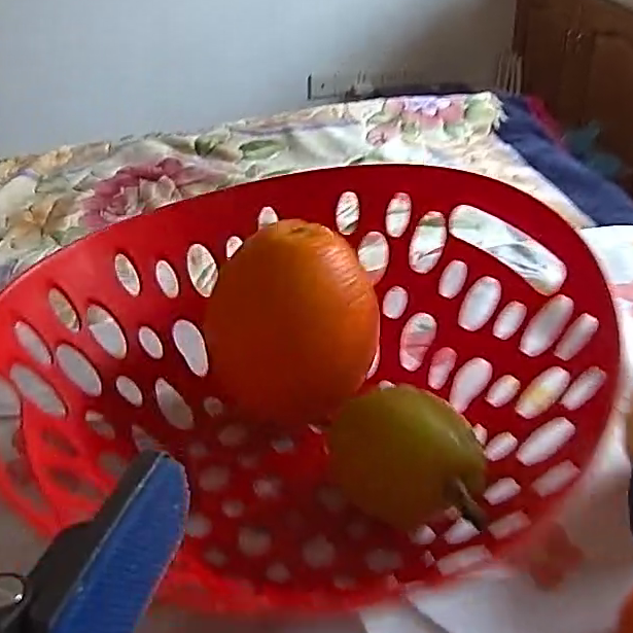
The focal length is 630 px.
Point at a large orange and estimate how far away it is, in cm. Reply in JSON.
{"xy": [292, 318], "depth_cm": 24.3}
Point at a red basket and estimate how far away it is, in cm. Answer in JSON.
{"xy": [81, 365], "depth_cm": 24.3}
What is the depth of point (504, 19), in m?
2.128
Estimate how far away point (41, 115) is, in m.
1.718
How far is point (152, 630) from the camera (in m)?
0.203
